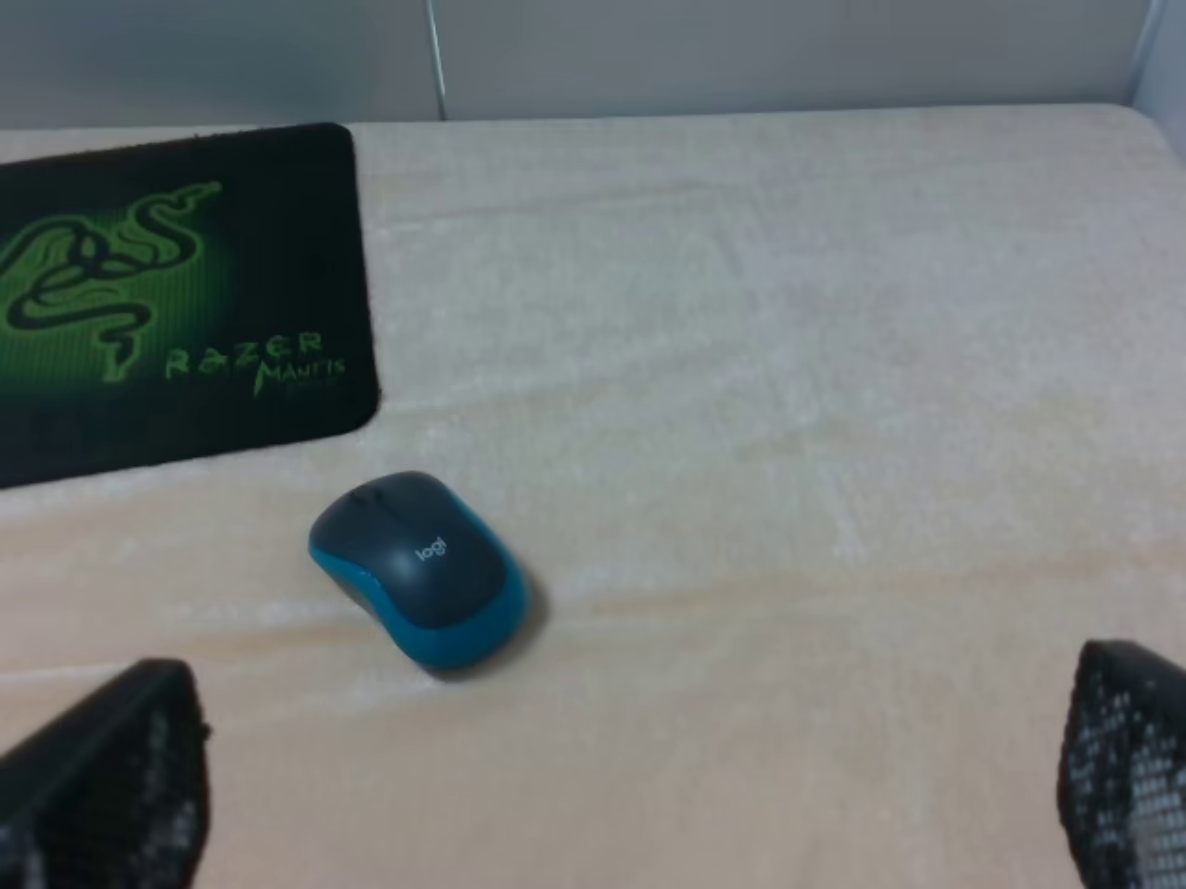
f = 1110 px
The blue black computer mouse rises 37 millimetres from the work surface.
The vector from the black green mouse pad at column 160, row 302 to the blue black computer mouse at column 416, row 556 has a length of 240 millimetres.
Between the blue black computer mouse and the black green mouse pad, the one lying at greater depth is the black green mouse pad.
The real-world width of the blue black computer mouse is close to 52 millimetres.
